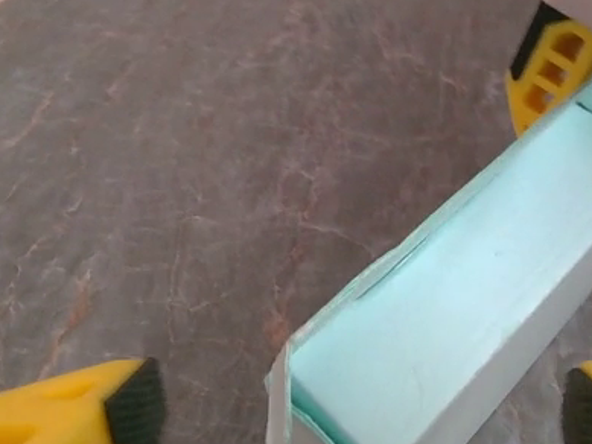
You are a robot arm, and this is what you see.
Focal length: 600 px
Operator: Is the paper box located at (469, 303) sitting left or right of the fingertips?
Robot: Right, that's it.
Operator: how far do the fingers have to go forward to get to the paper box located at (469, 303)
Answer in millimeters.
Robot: It's 67 millimeters.
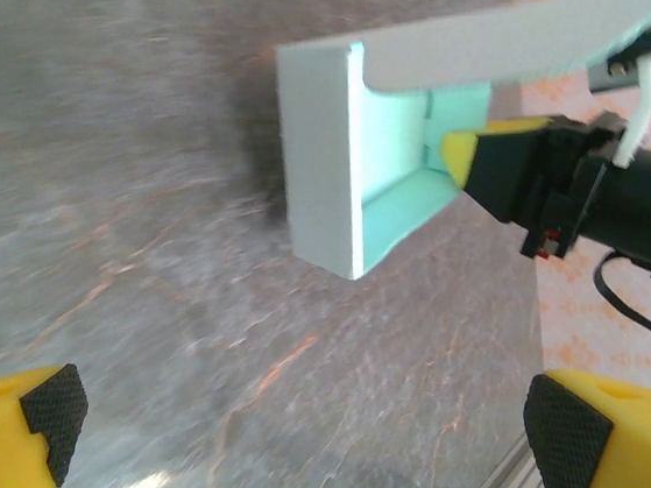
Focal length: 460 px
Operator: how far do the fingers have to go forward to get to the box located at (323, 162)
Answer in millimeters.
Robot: It's 117 millimeters.
